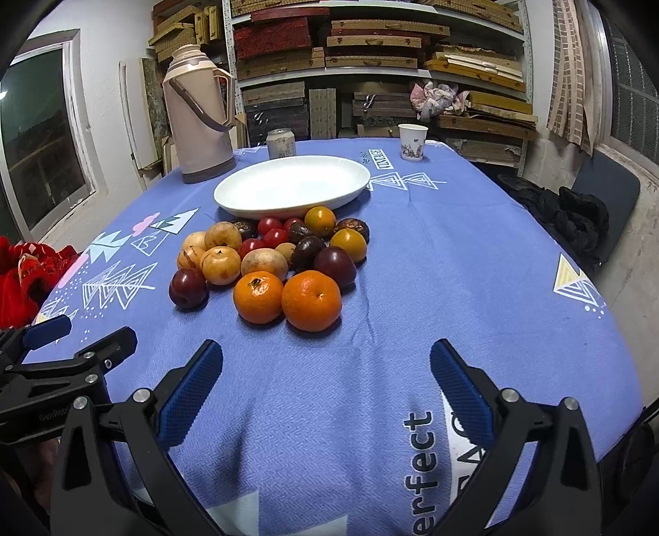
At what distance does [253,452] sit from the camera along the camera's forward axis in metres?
0.125

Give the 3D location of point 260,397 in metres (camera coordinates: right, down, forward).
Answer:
(-0.046, 0.089, 0.158)

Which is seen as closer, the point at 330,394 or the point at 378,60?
the point at 330,394

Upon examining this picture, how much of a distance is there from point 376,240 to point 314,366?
0.173m

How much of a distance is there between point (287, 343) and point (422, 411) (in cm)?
11.4

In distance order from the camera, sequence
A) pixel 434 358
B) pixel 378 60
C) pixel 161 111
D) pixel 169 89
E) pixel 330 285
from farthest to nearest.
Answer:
pixel 161 111
pixel 378 60
pixel 169 89
pixel 330 285
pixel 434 358

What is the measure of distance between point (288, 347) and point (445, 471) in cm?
14.7

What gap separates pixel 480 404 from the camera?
63 millimetres

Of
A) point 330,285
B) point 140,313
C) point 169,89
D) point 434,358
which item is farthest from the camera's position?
point 169,89

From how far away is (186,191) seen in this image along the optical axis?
1.704ft

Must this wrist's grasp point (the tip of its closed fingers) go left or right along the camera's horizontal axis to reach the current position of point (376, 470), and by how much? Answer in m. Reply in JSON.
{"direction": "right", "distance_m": 0.028}

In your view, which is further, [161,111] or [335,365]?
[161,111]

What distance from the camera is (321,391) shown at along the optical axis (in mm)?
160

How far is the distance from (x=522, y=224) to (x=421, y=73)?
1326 millimetres

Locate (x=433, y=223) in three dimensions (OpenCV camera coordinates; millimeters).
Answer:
(146, -65, 318)

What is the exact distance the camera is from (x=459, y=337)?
0.181m

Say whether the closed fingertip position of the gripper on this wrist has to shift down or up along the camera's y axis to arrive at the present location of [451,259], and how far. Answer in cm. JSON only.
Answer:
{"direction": "up", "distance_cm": 4.9}

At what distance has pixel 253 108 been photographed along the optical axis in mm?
1284

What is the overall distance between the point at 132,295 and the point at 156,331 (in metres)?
0.091

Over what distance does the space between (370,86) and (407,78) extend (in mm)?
252

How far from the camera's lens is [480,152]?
120.3 centimetres

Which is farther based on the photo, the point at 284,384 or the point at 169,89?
the point at 169,89

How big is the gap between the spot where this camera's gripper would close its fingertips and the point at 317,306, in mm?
55

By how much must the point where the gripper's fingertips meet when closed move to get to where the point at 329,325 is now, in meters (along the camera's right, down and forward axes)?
(0.002, 0.005, 0.063)

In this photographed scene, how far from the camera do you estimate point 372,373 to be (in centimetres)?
16.7

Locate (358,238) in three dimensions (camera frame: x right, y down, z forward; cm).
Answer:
(3.3, -3.2, 25.0)

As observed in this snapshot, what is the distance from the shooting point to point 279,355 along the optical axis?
0.611ft
